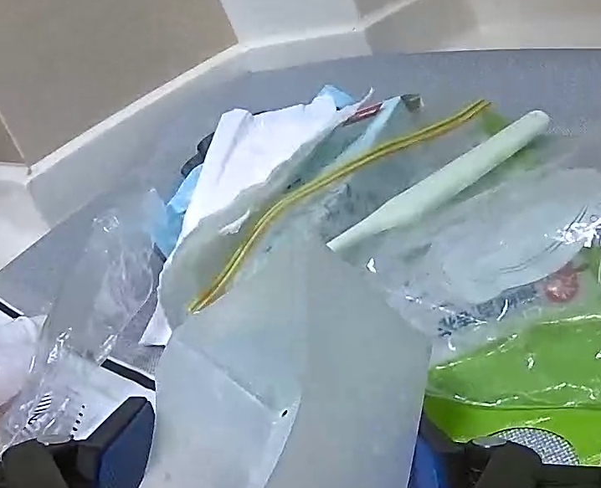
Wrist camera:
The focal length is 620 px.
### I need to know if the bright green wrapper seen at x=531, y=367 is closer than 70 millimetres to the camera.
no

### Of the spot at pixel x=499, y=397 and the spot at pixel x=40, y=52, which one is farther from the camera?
the spot at pixel x=40, y=52

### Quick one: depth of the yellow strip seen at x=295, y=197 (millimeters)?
239 millimetres

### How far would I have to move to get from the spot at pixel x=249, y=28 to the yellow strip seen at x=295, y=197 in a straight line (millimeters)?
341 millimetres

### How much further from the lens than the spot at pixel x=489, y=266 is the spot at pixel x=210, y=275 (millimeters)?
62 millimetres

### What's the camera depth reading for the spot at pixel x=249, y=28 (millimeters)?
530 millimetres

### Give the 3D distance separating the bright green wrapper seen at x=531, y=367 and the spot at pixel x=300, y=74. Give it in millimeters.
361 millimetres

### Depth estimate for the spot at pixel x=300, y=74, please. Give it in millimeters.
479 millimetres

